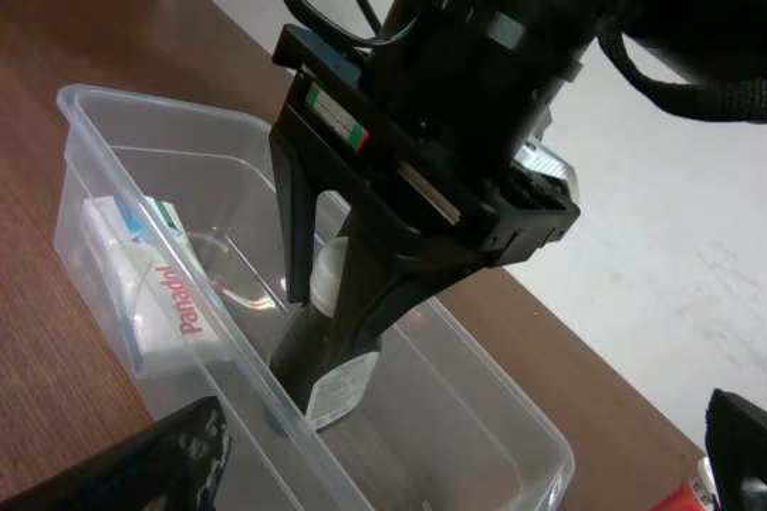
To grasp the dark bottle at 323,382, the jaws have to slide left.
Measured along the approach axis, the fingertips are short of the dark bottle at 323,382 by 7.8 centimetres.
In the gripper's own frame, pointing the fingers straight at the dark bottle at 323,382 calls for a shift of 5.3 centimetres to the left and 5.6 centimetres down.
